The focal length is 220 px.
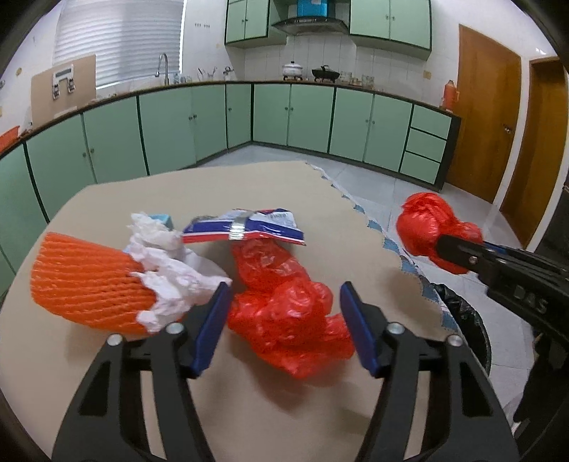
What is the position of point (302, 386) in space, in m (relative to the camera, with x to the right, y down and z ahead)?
(0.010, 0.097, 0.114)

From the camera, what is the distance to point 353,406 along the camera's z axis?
101 millimetres

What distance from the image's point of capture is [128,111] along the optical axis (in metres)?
1.009

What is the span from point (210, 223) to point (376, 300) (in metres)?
0.149

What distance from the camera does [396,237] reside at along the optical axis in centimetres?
110.3

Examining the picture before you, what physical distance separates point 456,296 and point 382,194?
1.257m

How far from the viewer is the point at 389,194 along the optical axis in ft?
5.083

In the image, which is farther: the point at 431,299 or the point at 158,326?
the point at 431,299

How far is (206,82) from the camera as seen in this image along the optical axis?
1.486m

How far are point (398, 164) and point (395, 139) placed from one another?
24.0cm

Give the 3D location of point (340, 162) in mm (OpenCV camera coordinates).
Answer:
(530, -697, 2035)

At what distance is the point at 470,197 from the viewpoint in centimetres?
177.4

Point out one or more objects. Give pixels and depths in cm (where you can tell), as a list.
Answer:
- blue-and-white snack wrapper [249, 227]: 15.0 cm
- orange foam net [85, 281]
- crumpled red plastic bag [281, 306]: 10.4 cm
- brown table [213, 188]: 32.3 cm

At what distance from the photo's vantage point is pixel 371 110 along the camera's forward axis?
1.639 metres

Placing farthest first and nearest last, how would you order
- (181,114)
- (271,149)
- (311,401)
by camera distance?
(271,149)
(181,114)
(311,401)

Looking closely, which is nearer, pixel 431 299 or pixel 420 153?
pixel 431 299

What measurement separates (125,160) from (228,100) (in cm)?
116.5

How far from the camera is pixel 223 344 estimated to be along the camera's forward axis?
135 millimetres
